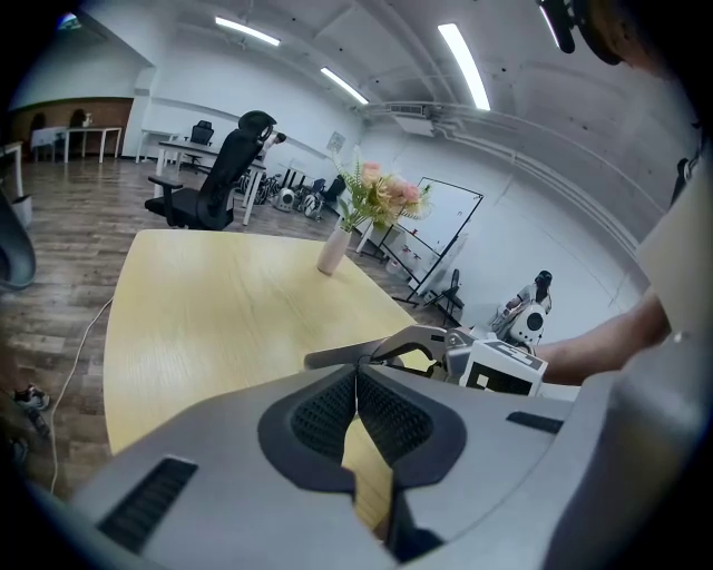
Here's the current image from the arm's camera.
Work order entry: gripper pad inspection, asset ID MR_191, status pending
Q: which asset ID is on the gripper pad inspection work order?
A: The asset ID is MR_191.
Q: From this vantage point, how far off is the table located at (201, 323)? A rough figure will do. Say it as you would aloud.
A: eighteen centimetres
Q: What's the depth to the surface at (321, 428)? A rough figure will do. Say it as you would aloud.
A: six centimetres
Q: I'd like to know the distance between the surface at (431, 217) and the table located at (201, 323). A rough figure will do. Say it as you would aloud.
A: two hundred seventy-three centimetres
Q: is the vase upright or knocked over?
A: The vase is standing upright.
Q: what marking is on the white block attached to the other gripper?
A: It has a black and white square marker pattern, like a fiducial tag.
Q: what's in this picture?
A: A gripper's view of a light wooden table with a vase of flowers on it, in a large room with office chairs, desks, a whiteboard and another gripper held at the right.
